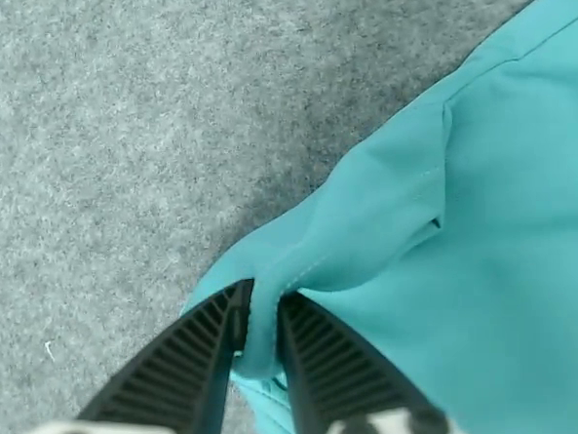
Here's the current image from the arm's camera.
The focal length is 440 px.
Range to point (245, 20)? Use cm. Point (245, 20) sits about 20.5 cm away.
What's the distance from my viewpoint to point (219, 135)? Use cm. About 20.6 cm.
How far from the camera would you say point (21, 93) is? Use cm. I'd say 23.0 cm.
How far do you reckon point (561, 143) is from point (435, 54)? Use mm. Approximately 61 mm.
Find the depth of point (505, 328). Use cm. I'd estimate 16.8 cm.
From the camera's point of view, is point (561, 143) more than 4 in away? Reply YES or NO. YES
